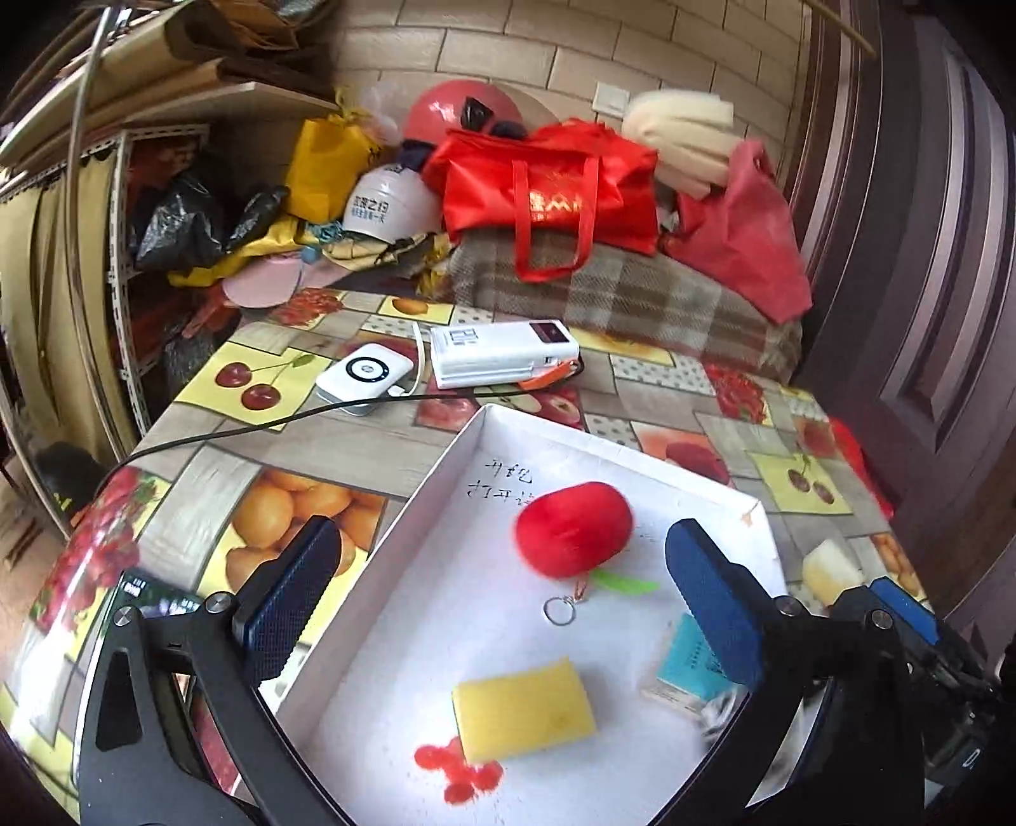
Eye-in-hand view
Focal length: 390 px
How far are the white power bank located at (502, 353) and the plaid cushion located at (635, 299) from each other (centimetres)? 39.7 cm
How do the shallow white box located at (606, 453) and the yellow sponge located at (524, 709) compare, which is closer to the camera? The yellow sponge
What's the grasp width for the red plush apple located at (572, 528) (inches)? 2.6 in
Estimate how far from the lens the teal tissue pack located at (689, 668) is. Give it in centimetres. 15.8 cm
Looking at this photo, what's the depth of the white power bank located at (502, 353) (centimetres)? 38.1 cm
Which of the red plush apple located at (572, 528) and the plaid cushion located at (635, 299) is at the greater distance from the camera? The plaid cushion
